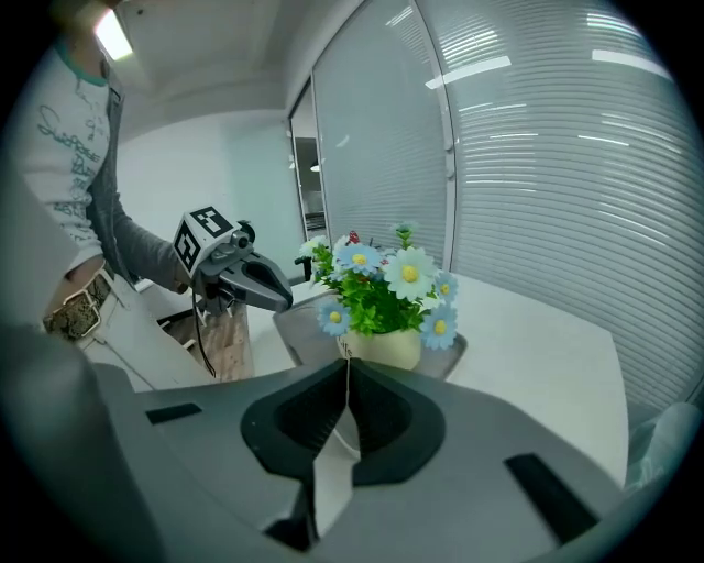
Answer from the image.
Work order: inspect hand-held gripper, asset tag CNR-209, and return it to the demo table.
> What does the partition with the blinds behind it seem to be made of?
Glass
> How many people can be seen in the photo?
There is one person, partly in view on the left.
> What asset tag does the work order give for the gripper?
CNR-209
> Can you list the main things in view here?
Potted flowers, tray, table, grippers, person, blinds
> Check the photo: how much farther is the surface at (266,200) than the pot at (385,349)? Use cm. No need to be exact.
175 centimetres
